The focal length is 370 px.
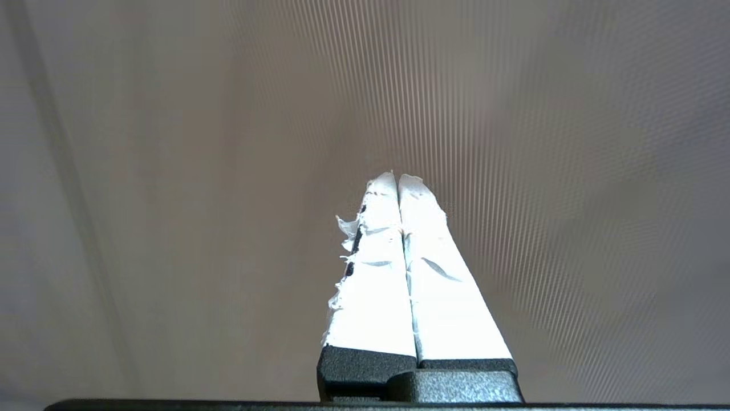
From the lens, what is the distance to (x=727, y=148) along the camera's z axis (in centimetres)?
19.8
